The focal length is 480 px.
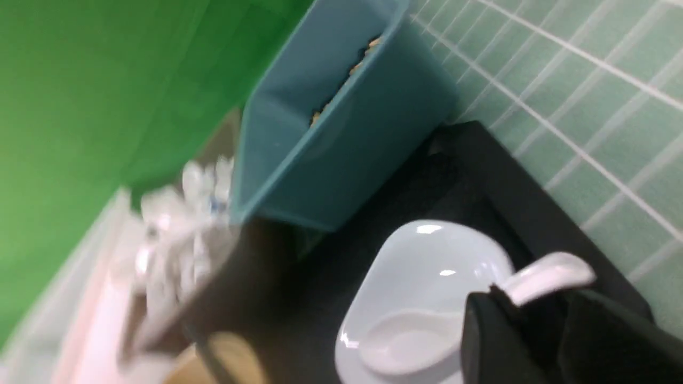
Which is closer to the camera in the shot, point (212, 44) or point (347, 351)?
point (347, 351)

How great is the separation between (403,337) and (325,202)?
138 millimetres

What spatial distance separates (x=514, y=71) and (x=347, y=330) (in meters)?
0.231

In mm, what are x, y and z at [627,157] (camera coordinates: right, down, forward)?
(149, -24, 263)

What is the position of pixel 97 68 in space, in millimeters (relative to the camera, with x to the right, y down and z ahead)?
(-318, -166, 609)

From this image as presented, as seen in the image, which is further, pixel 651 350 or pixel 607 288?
pixel 607 288

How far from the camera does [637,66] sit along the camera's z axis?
0.923 ft

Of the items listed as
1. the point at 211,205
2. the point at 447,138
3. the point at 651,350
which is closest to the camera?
the point at 651,350

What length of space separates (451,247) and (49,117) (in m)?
0.585

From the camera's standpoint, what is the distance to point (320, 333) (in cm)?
41.7

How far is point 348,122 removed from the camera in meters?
0.352

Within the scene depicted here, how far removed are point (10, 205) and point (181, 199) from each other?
31.9 centimetres

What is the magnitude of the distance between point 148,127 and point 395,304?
494 mm

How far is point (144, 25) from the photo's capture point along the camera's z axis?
23.11 inches

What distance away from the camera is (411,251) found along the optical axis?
32.0 cm

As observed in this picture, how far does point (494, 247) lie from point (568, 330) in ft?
0.541

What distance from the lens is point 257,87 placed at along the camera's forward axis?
0.607 meters

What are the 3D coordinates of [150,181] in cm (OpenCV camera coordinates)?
(-29.9, -2.9, 72.2)

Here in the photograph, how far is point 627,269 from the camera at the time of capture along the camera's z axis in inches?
9.32

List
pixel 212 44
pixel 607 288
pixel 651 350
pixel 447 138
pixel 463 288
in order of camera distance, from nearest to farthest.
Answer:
pixel 651 350, pixel 607 288, pixel 463 288, pixel 447 138, pixel 212 44

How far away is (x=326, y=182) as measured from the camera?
386 mm

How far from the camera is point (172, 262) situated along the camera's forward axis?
51.0 cm

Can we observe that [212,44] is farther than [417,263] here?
Yes
